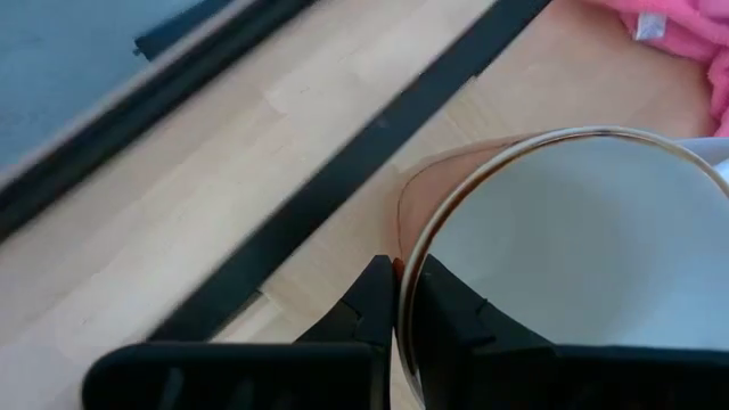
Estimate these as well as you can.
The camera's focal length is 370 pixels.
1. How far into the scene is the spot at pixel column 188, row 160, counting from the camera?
roughly 26.3 centimetres
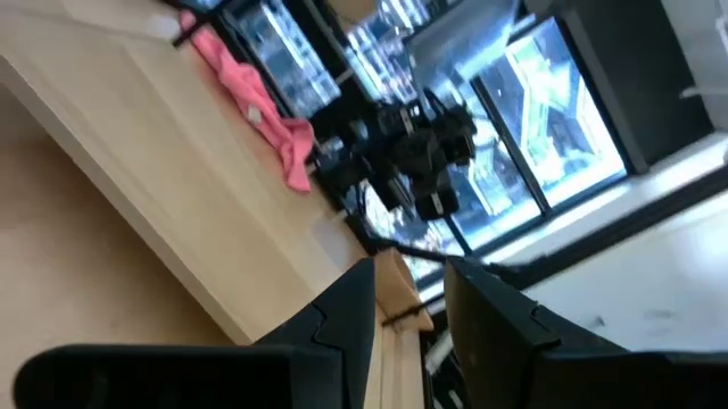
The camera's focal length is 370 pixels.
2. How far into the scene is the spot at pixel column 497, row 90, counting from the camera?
roughly 332.1 centimetres
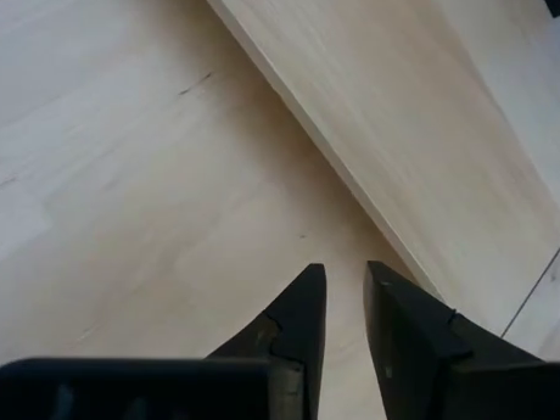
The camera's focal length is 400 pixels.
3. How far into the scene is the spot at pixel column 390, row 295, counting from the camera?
roughly 8.1 centimetres
